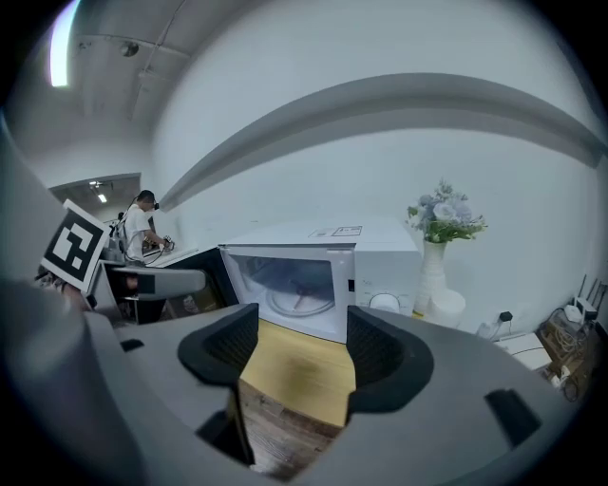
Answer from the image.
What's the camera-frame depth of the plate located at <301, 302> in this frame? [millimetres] 394 millimetres
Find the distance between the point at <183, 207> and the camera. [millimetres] 1401 millimetres
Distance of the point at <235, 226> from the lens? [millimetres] 1009 millimetres
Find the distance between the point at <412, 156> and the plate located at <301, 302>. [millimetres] 676 millimetres
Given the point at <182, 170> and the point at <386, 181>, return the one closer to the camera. the point at <386, 181>
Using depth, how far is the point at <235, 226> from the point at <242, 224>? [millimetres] 94 millimetres
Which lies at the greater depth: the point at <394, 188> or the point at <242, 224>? the point at <242, 224>
